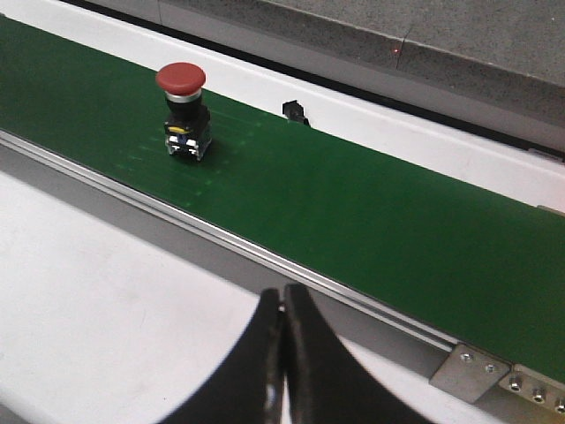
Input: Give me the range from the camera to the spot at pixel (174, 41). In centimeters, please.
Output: About 64.4 cm from the camera.
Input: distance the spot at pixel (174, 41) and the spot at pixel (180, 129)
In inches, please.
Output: My estimate is 14.1 in.
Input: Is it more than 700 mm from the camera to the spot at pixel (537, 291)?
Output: no
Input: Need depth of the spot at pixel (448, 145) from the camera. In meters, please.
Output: The depth is 0.513 m.
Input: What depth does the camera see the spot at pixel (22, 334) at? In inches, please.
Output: Close to 13.2 in.
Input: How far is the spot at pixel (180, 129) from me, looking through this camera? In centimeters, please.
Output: About 34.3 cm from the camera.
